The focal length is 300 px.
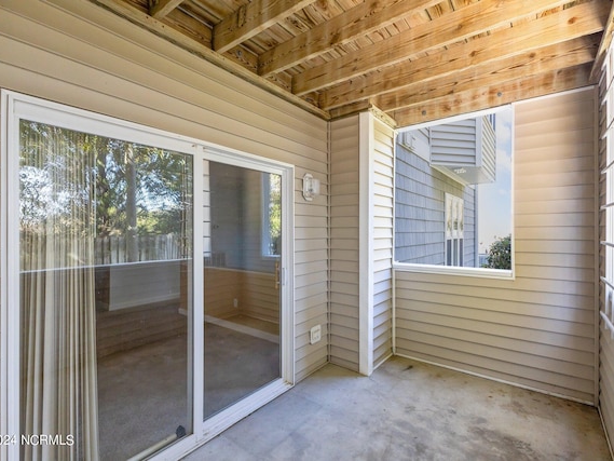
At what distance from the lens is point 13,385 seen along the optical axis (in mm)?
1427

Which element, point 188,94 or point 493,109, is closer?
point 188,94

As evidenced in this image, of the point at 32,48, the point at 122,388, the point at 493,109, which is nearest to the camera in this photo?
the point at 32,48

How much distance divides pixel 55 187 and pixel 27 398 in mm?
1017

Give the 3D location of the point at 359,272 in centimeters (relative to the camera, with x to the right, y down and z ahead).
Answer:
(56, 44, 310)

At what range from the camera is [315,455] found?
199cm

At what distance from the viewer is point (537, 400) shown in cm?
248

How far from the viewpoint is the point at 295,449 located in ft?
6.71

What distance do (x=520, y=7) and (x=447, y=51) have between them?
653mm

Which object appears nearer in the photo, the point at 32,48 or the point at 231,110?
the point at 32,48

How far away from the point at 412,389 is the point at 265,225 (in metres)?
2.03

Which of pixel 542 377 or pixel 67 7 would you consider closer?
pixel 67 7

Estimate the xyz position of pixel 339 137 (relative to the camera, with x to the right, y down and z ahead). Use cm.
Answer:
(37, -102, 329)

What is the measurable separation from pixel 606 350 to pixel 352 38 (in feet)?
9.34

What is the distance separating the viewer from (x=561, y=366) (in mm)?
2478

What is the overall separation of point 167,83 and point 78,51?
47 cm

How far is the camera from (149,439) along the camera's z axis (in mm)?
1959

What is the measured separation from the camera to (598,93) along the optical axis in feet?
7.48

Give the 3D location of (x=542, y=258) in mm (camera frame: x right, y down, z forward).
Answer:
(2086, 248, 2549)

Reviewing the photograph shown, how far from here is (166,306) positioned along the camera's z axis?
2.02 metres

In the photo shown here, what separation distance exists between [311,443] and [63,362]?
1592 millimetres

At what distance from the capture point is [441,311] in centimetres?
313

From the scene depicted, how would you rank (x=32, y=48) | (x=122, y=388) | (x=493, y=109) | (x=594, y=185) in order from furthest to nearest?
1. (x=493, y=109)
2. (x=594, y=185)
3. (x=122, y=388)
4. (x=32, y=48)
